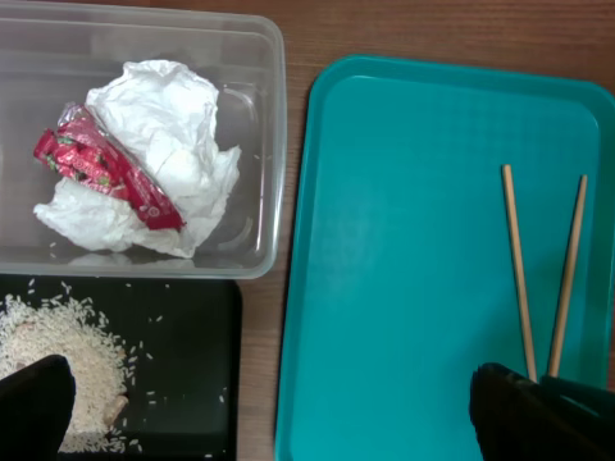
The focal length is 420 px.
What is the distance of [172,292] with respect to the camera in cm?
37.6

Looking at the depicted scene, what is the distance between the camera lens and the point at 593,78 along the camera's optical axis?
43.2cm

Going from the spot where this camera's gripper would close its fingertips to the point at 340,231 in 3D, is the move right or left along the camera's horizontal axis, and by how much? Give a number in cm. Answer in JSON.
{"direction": "right", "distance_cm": 3.8}

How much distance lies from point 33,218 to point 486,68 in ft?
1.458

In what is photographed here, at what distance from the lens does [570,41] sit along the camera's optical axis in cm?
43.0

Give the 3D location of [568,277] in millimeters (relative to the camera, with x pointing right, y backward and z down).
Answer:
(249, -417, 45)

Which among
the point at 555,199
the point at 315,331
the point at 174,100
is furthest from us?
the point at 555,199

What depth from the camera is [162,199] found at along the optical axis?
336 mm

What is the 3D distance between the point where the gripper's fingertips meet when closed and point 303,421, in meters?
0.327

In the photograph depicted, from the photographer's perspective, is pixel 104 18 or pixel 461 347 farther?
pixel 461 347

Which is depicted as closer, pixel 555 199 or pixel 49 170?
pixel 49 170

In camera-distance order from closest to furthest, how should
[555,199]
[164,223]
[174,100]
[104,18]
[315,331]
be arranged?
1. [104,18]
2. [164,223]
3. [174,100]
4. [315,331]
5. [555,199]

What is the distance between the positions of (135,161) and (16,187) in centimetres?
12.7

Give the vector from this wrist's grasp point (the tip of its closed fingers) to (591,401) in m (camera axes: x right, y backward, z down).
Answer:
(0.180, -0.170, 0.070)

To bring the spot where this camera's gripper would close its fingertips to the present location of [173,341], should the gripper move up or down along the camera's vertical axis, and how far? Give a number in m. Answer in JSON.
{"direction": "down", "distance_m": 0.068}

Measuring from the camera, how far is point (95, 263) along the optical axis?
1.143 feet

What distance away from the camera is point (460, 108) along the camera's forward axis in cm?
41.3

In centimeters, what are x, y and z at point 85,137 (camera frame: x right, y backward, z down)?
(-18.4, -33.0, -7.7)

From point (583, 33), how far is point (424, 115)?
0.184m

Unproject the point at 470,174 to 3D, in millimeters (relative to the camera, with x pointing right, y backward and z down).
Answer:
(156, -413, -54)

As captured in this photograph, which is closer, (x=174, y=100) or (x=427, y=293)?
(x=174, y=100)

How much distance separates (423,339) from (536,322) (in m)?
0.112

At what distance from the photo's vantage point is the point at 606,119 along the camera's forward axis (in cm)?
42.4

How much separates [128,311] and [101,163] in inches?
5.34

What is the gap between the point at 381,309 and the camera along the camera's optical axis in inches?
15.71

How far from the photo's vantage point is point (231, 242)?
0.380 meters

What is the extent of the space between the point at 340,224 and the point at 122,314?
21.8 centimetres
